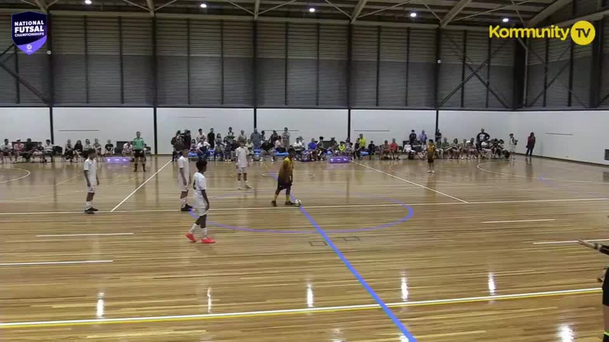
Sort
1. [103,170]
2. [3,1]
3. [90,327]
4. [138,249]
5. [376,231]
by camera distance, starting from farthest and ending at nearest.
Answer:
1. [3,1]
2. [103,170]
3. [376,231]
4. [138,249]
5. [90,327]

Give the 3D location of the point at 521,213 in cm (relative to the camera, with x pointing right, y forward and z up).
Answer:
(525, 1119, -103)

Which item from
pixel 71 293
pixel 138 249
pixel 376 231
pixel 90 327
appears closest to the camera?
pixel 90 327

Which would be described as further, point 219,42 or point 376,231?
point 219,42

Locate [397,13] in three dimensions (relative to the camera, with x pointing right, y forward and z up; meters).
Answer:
(5.57, 27.73, 9.45)

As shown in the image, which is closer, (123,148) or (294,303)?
(294,303)

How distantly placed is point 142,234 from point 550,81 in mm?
26832

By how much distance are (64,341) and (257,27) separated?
2478cm

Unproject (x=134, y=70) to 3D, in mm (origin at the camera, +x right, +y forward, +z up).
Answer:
(-9750, 26547, 5795)

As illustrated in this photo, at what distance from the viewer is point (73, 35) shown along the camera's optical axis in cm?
2573

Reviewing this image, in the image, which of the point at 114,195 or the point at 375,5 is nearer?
the point at 114,195

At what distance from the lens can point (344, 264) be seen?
715 cm

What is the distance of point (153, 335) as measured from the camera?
4.73m

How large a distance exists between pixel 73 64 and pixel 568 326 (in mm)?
27316

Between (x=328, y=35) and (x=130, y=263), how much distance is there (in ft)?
76.7

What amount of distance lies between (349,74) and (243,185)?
49.8ft

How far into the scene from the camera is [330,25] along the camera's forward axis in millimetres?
27844

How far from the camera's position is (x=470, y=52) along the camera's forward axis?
29516mm

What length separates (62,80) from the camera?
26.0 metres

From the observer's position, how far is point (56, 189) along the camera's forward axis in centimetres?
1423

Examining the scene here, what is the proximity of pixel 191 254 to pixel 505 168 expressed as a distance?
1788 centimetres

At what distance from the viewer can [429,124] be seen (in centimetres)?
2944

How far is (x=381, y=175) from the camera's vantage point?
18.5 meters
